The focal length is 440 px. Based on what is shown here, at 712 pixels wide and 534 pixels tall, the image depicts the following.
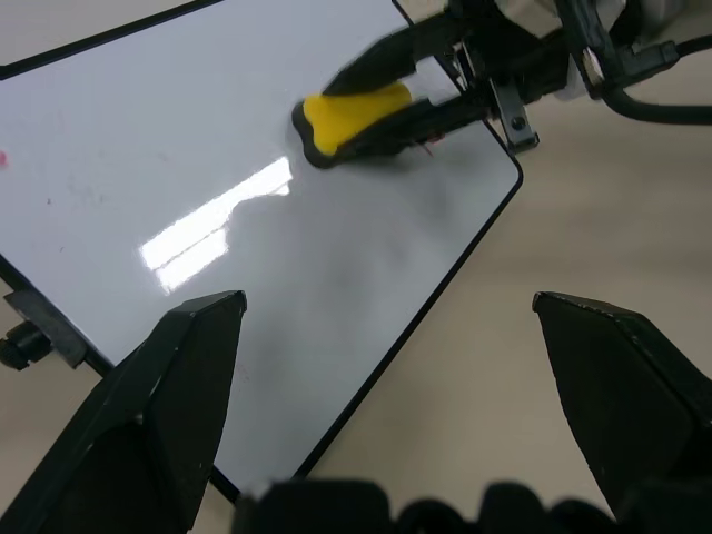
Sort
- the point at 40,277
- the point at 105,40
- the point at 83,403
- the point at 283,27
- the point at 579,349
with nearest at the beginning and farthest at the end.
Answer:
the point at 83,403, the point at 579,349, the point at 40,277, the point at 105,40, the point at 283,27

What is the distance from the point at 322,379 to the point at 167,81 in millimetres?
150

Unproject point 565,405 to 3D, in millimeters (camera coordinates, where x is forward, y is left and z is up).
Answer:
(90, -43, -28)

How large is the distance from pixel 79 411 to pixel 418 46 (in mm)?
204

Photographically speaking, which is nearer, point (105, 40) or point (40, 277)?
point (40, 277)

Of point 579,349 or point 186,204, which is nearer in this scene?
point 579,349

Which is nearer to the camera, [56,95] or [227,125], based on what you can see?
[56,95]

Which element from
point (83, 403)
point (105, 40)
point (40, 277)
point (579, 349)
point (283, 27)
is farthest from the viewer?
point (283, 27)

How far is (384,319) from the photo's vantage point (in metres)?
0.22

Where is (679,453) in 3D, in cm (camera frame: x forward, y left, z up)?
(6.1, -4.5, -2.6)

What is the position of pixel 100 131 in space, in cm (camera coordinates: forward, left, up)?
(17.5, 10.2, 5.5)

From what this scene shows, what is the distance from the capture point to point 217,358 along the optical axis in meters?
0.09

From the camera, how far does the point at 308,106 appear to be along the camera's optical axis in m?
0.22

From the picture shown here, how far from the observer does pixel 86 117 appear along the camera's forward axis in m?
0.17

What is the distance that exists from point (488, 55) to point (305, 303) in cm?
13.2

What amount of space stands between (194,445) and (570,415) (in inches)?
2.83

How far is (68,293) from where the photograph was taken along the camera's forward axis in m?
0.15

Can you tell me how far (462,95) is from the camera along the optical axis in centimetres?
20.1

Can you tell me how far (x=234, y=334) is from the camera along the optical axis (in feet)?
0.32

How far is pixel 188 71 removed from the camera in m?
0.20

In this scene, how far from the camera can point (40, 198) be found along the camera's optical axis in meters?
0.16

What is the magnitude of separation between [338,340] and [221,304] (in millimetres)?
119

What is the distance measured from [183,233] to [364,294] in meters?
0.09
